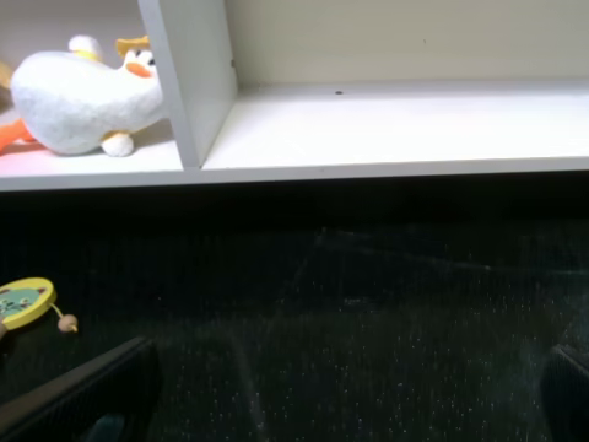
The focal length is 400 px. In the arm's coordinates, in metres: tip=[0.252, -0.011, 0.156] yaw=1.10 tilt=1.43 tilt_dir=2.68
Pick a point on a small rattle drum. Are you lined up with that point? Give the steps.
Small rattle drum: at (4, 308)
Going straight down, the gripper lands: below the image
Gap right in the image ≈ -0.258 m
Gap up in the image ≈ 0.129 m
Image right, in the arm's axes = (cos(yaw), sin(yaw)) = (cos(1.10), sin(1.10)) = (0.454, 0.891)
Image up, in the arm's axes = (-sin(yaw), cos(yaw)) = (-0.891, 0.454)
Move = gap right · image right + gap up · image up = -0.258 · (0.454, 0.891) + 0.129 · (-0.891, 0.454) = (-0.232, -0.171) m
Goal = tip + move = (0.252, -0.011) + (-0.232, -0.171) = (0.020, -0.182) m
Distance to move = √((-0.232)² + (-0.171)²) = 0.288 m
Lined up (within 0.02 m)? 0.288 ≥ 0.02, so no
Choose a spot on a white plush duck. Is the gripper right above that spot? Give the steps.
White plush duck: at (85, 103)
Going straight down, the gripper lands: below the image
Gap right in the image ≈ -0.195 m
Gap up in the image ≈ 0.216 m
Image right, in the arm's axes = (cos(yaw), sin(yaw)) = (cos(1.10), sin(1.10)) = (0.454, 0.891)
Image up, in the arm's axes = (-sin(yaw), cos(yaw)) = (-0.891, 0.454)
Move = gap right · image right + gap up · image up = -0.195 · (0.454, 0.891) + 0.216 · (-0.891, 0.454) = (-0.281, -0.076) m
Goal = tip + move = (0.252, -0.011) + (-0.281, -0.076) = (-0.029, -0.087) m
Distance to move = √((-0.281)² + (-0.076)²) = 0.291 m
Lined up (within 0.02 m)? 0.291 ≥ 0.02, so no
